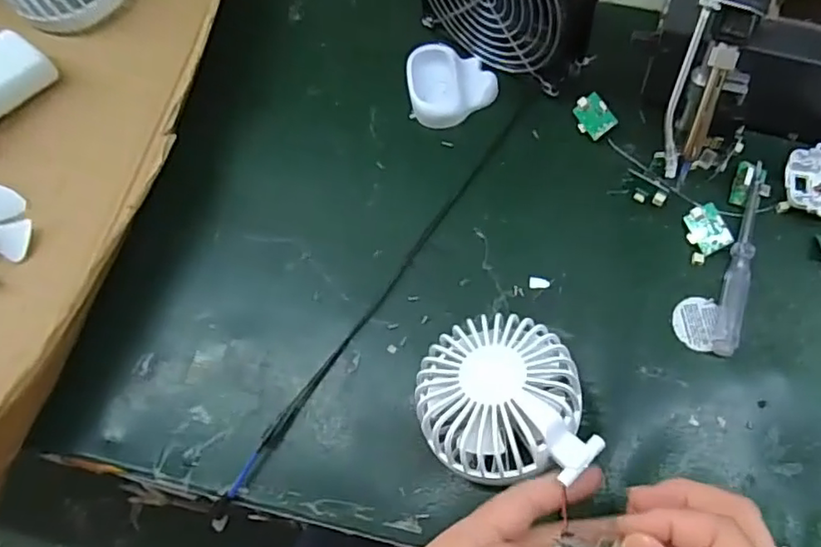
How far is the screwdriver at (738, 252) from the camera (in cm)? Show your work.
Edge pixels: (759, 162), (722, 357)
Real size parallel to the image plane ≈ 12.5 cm
Size in the image = √((759 - 722)² + (357 - 162)²) = 198 px
Focal length ≈ 600 px
Distance = focal length × real size / size in the image = 600 × 12.5 / 198 = 37.9 cm
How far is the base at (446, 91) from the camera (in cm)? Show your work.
Edge pixels: (407, 86), (498, 86)
Real size parallel to the image plane ≈ 6.4 cm
Size in the image = 498 - 407 = 91 px
Distance = focal length × real size / size in the image = 600 × 6.4 / 91 = 42.2 cm
